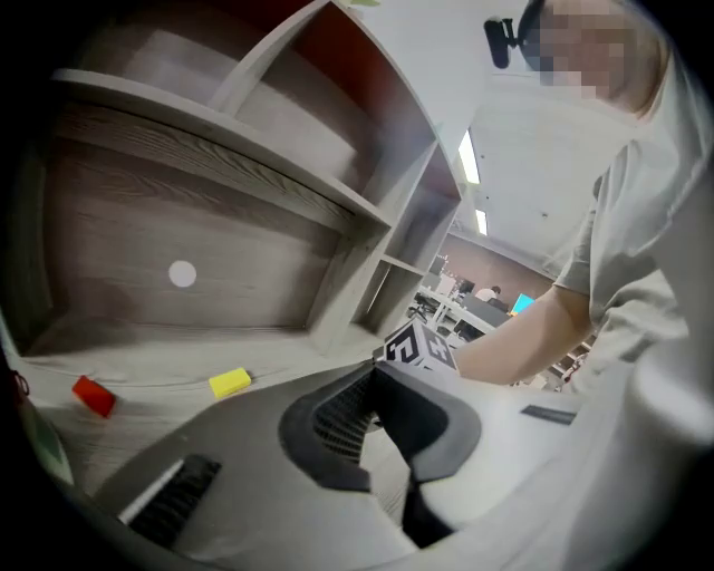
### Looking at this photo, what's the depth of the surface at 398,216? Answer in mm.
300 millimeters.

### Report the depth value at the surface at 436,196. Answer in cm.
49.4 centimeters.

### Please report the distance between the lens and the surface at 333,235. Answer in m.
0.381 meters.

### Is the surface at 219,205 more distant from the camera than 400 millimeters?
Nope.

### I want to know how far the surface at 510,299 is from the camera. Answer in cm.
355.8 centimeters.

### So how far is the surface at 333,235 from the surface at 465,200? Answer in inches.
142.9 inches.

